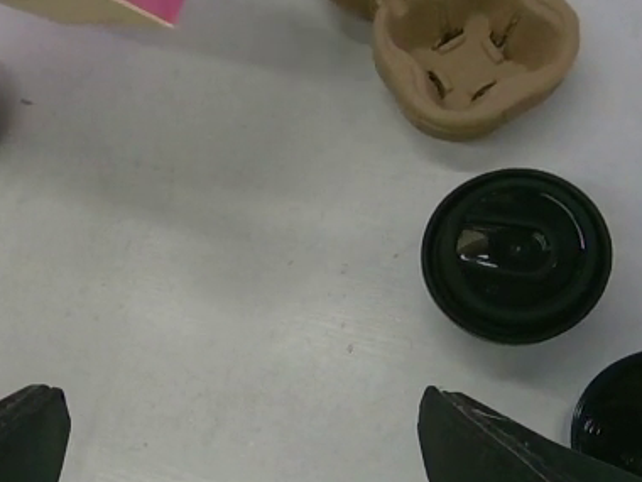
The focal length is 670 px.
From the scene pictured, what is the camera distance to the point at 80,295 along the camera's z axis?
0.469 meters

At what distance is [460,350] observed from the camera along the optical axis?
0.422 meters

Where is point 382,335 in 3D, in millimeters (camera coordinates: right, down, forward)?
(39, 61, 432)

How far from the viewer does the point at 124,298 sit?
463 millimetres

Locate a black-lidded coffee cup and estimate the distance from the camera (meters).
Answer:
(516,254), 0.329 meters

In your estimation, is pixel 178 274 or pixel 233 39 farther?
pixel 233 39

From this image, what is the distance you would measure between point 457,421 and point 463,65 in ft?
1.196

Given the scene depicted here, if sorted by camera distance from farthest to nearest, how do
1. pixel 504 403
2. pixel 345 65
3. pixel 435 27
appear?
1. pixel 345 65
2. pixel 435 27
3. pixel 504 403

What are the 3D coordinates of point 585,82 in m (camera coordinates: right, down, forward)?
(0.169, -0.101, 0.455)

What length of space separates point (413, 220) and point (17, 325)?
29.5 centimetres

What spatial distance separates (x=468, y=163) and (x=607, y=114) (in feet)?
0.293

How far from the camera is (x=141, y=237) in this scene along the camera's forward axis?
47.3cm

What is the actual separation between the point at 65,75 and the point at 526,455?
0.509 m

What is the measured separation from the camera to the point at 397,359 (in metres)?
0.426

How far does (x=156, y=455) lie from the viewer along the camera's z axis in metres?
0.432

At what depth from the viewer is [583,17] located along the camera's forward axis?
0.466 metres

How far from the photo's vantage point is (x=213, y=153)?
0.482 m

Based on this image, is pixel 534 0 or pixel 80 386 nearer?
pixel 534 0
